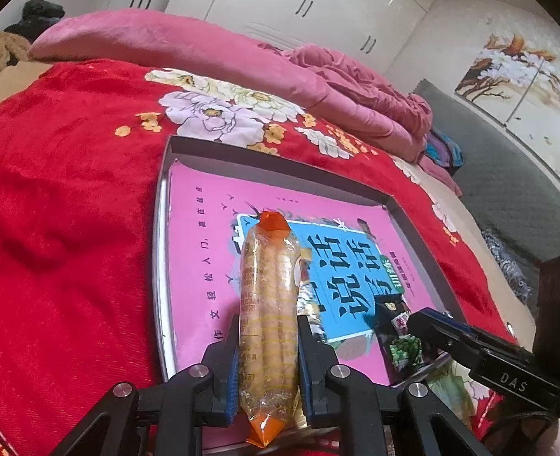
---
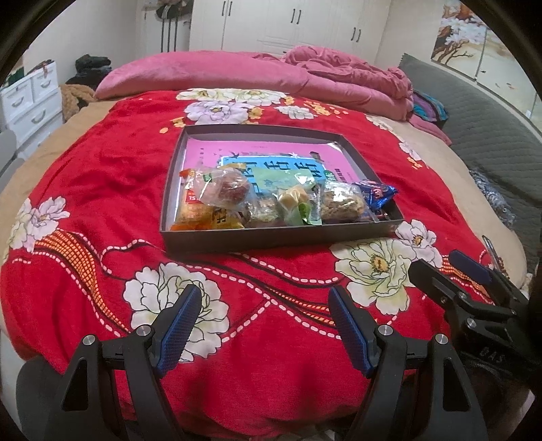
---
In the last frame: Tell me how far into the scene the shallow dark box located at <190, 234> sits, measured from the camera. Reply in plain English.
It's roughly 18.4 cm from the lens.

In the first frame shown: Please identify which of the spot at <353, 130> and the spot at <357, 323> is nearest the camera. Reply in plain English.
The spot at <357, 323> is closest.

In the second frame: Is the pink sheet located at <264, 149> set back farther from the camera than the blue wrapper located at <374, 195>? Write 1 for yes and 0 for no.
1

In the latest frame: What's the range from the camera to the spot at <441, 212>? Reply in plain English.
I'd say 33.6 cm.

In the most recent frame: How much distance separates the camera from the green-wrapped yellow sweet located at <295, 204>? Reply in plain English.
The depth is 20.9 cm.

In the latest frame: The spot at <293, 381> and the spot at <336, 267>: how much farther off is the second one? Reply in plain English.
I'd say 7.6 cm.

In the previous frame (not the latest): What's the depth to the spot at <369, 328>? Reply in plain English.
Around 18.8 cm.

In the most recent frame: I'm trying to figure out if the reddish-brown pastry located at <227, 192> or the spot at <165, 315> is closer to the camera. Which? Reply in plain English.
The spot at <165, 315> is closer to the camera.

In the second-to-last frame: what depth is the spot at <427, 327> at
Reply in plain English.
15.1 cm.

